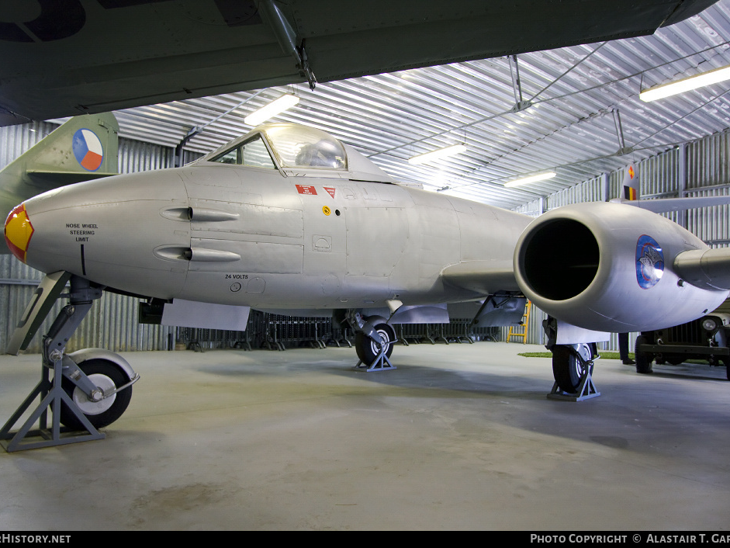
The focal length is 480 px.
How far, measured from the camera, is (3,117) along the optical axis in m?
3.62

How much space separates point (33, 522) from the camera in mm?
2277

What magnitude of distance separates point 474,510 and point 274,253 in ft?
11.2

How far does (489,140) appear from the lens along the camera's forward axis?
13650 mm

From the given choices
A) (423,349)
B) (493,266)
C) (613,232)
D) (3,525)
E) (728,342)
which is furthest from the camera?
(423,349)

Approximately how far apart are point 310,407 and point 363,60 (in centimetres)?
354

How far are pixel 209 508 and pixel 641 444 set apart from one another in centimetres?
332

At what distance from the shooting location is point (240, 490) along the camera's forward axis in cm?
270

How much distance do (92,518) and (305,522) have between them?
3.35 feet

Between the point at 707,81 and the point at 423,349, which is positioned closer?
the point at 707,81

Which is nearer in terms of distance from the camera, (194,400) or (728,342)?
(194,400)

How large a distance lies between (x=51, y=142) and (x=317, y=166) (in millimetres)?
6532

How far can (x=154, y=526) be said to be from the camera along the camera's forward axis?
2.22 meters

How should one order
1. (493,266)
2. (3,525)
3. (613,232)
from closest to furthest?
1. (3,525)
2. (613,232)
3. (493,266)

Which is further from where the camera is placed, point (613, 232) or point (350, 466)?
point (613, 232)

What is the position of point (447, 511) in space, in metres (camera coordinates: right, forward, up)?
(0.42, 2.41, -1.20)

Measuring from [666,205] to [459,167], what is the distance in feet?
32.9

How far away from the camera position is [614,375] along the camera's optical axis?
8.74 m

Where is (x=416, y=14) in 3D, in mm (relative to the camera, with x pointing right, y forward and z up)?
(316, 2931, 1599)

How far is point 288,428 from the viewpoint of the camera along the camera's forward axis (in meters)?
4.26

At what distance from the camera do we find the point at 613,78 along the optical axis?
10597 mm

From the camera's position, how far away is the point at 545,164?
15535 mm

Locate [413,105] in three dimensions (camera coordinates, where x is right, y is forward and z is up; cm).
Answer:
(119, 1150, 408)
